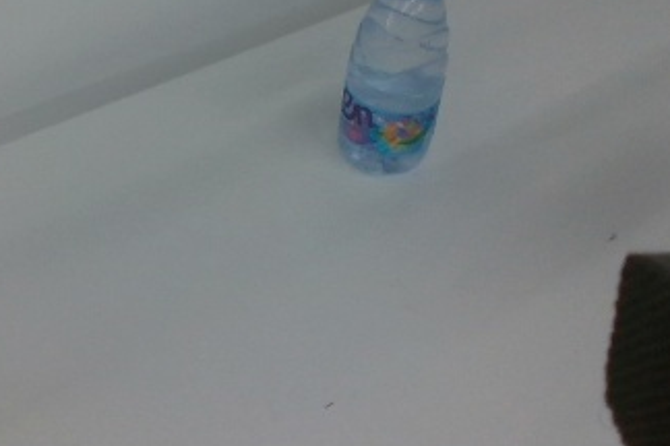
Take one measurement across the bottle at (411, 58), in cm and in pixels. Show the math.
Physical size ≈ 5.9 cm
Edges: (353, 49), (444, 64)
Size in pixels = √((444 - 353)² + (64 - 49)²) = 92 px
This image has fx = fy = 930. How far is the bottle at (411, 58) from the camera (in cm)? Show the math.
Depth = focal length × physical size / size in pixels = 930 × 5.9 / 92 = 59.6 cm
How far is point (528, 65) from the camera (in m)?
0.743
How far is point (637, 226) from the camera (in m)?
0.608
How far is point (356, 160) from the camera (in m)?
0.646
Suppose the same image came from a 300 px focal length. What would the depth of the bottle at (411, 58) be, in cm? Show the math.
Depth = focal length × physical size / size in pixels = 300 × 5.9 / 92 = 19.2 cm
